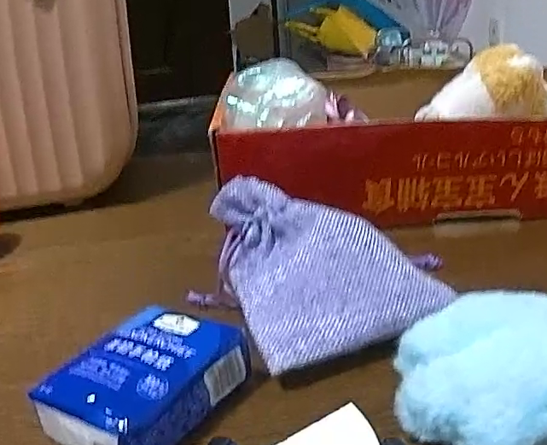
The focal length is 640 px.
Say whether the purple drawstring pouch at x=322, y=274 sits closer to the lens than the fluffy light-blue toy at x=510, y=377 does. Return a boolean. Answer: False
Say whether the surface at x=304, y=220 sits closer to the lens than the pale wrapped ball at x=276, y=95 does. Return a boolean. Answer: True
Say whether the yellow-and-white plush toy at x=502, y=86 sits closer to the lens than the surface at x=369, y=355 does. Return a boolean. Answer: False
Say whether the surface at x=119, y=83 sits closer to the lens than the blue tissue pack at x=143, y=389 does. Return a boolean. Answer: False
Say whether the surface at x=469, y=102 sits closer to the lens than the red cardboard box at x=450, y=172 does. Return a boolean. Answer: False
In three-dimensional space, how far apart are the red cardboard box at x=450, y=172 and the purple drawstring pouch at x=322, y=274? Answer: 144 mm.
